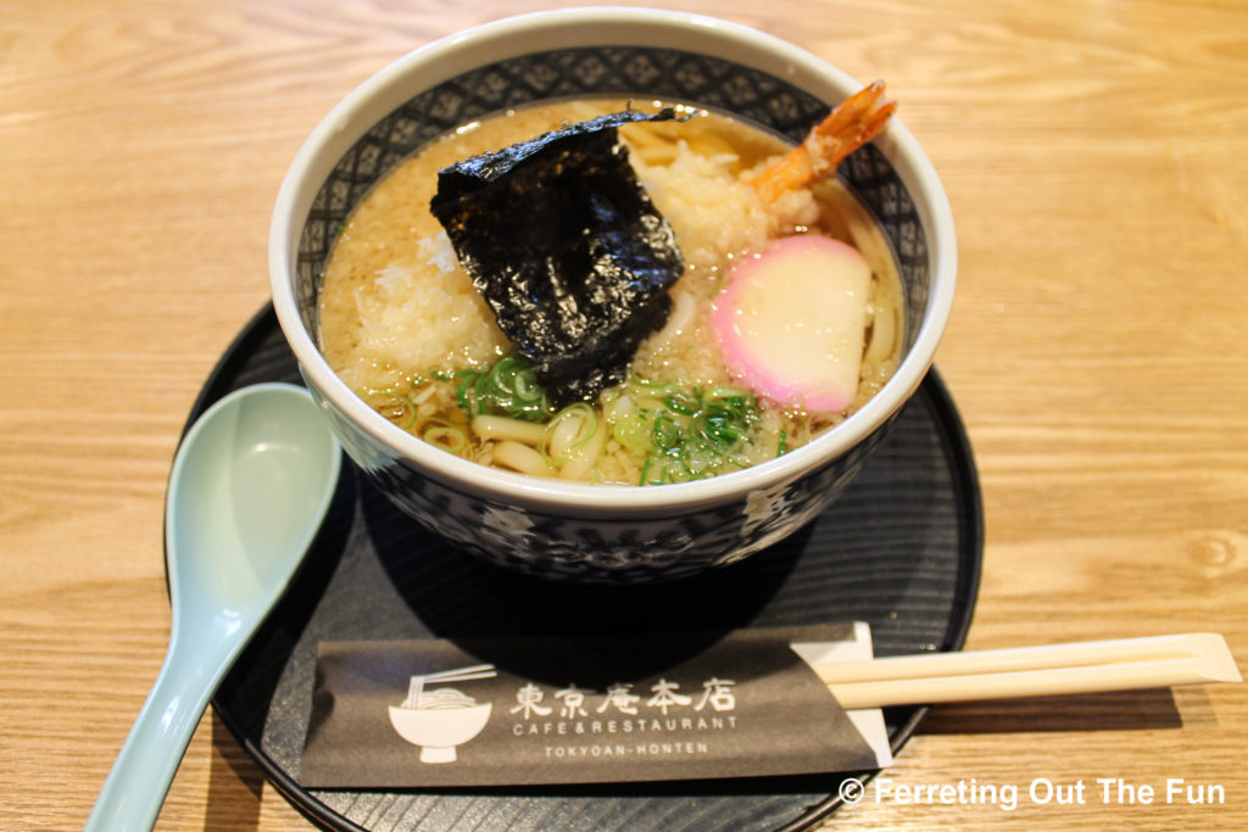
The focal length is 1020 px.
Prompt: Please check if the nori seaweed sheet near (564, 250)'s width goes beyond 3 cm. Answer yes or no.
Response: Yes

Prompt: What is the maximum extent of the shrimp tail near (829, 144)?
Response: Around 4 cm

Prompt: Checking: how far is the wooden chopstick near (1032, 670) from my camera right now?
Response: Around 24 cm

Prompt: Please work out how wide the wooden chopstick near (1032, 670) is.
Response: Around 1 cm

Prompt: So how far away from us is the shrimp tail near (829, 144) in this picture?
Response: Around 26 cm

